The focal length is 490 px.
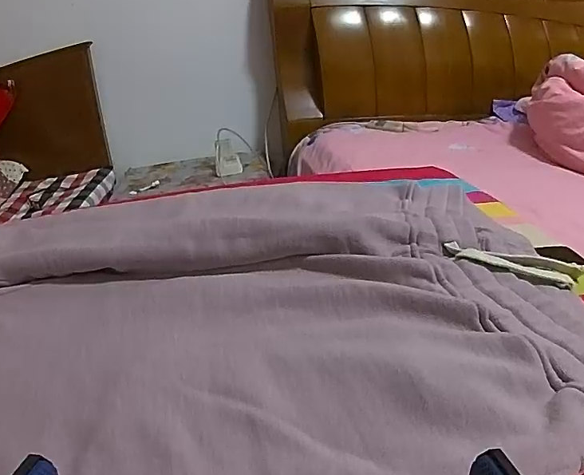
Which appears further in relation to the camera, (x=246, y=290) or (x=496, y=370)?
(x=246, y=290)

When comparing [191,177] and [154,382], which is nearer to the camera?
[154,382]

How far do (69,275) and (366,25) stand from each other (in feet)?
4.59

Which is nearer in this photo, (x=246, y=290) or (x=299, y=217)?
(x=246, y=290)

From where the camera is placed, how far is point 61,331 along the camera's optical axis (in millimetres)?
300

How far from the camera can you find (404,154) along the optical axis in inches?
44.78

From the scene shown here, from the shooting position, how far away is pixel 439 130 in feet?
4.56

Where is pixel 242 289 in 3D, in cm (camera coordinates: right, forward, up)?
(-3.3, 32.9, -3.4)

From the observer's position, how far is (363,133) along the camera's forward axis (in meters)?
1.36

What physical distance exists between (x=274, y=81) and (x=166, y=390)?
1.58 metres

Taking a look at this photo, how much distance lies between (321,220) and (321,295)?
94mm

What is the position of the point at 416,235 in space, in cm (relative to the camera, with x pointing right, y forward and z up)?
(10.0, 39.0, 0.4)

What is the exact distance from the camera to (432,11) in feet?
5.06

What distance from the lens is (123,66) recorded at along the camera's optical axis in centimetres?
159.6

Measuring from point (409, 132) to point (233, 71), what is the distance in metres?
0.67

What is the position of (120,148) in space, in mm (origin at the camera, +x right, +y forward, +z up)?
(-608, 1690, 334)

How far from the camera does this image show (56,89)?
5.098ft

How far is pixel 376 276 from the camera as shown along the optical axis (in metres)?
0.34

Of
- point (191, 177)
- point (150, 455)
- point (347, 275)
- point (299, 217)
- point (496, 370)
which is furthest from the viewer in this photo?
point (191, 177)

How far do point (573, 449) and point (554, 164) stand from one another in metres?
1.02

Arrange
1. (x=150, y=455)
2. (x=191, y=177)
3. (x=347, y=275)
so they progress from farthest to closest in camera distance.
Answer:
1. (x=191, y=177)
2. (x=347, y=275)
3. (x=150, y=455)

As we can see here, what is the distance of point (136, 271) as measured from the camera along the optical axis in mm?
381

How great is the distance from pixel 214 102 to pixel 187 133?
0.473 feet
